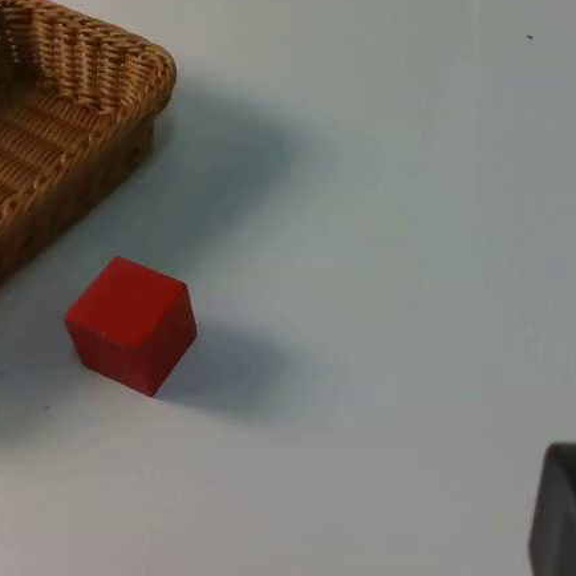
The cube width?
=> 73 millimeters
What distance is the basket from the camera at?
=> 608 millimeters
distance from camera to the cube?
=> 436 millimeters
